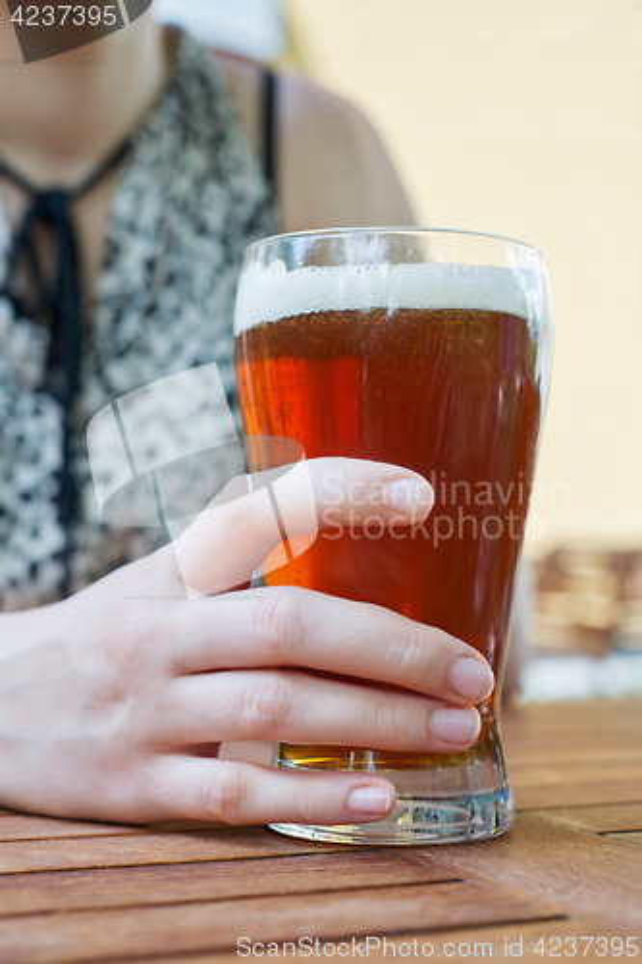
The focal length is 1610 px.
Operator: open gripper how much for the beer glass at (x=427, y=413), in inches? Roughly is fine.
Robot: Around 3 in across.
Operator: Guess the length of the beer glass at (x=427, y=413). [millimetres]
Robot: I'd put the beer glass at (x=427, y=413) at 148 mm.
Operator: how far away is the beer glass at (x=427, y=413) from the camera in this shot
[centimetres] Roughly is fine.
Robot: 38 cm from the camera.
